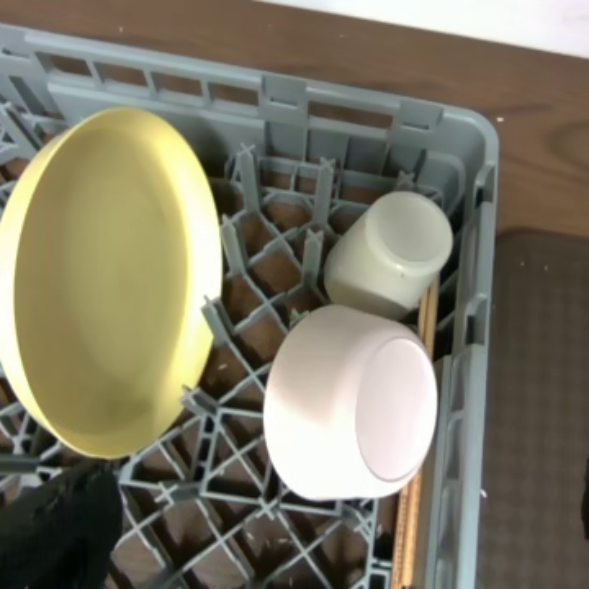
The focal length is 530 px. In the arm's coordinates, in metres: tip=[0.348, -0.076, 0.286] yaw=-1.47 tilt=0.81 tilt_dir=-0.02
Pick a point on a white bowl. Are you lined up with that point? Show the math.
White bowl: pixel (350, 401)
Where the gripper would land if lowered straight down: (293, 484)
Offset right in the image ≈ 0.026 m
Offset up in the image ≈ 0.041 m
Image right, in the arm's axes = (cos(yaw), sin(yaw)) = (cos(-1.47), sin(-1.47)) = (0.101, -0.995)
Image up, in the arm's axes = (-sin(yaw), cos(yaw)) = (0.995, 0.101)
Move = offset right × image right + offset up × image up = 0.026 × (0.101, -0.995) + 0.041 × (0.995, 0.101) = (0.043, -0.022) m
Goal = tip + move = (0.348, -0.076) + (0.043, -0.022) = (0.391, -0.098) m
Distance to move = √(0.043² + (-0.022)²) = 0.048 m
Lined up (within 0.02 m)? 0.048 ≥ 0.02, so no
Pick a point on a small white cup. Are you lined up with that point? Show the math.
Small white cup: pixel (388, 254)
Where the gripper would land if lowered straight down: (293, 484)
Offset right in the image ≈ 0.049 m
Offset up in the image ≈ 0.131 m
Image right, in the arm's axes = (cos(yaw), sin(yaw)) = (cos(-1.47), sin(-1.47)) = (0.101, -0.995)
Image up, in the arm's axes = (-sin(yaw), cos(yaw)) = (0.995, 0.101)
Move = offset right × image right + offset up × image up = 0.049 × (0.101, -0.995) + 0.131 × (0.995, 0.101) = (0.135, -0.036) m
Goal = tip + move = (0.348, -0.076) + (0.135, -0.036) = (0.483, -0.112) m
Distance to move = √(0.135² + (-0.036)²) = 0.140 m
Lined up (within 0.02 m)? 0.140 ≥ 0.02, so no
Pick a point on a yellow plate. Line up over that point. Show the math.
Yellow plate: pixel (107, 280)
Where the gripper would land if lowered straight down: (293, 484)
Offset right in the image ≈ -0.108 m
Offset up in the image ≈ 0.104 m
Image right, in the arm's axes = (cos(yaw), sin(yaw)) = (cos(-1.47), sin(-1.47)) = (0.101, -0.995)
Image up, in the arm's axes = (-sin(yaw), cos(yaw)) = (0.995, 0.101)
Move = offset right × image right + offset up × image up = -0.108 × (0.101, -0.995) + 0.104 × (0.995, 0.101) = (0.093, 0.118) m
Goal = tip + move = (0.348, -0.076) + (0.093, 0.118) = (0.441, 0.042) m
Distance to move = √(0.093² + 0.118²) = 0.150 m
Lined up to begin with (within 0.02 m)? 0.150 ≥ 0.02, so no
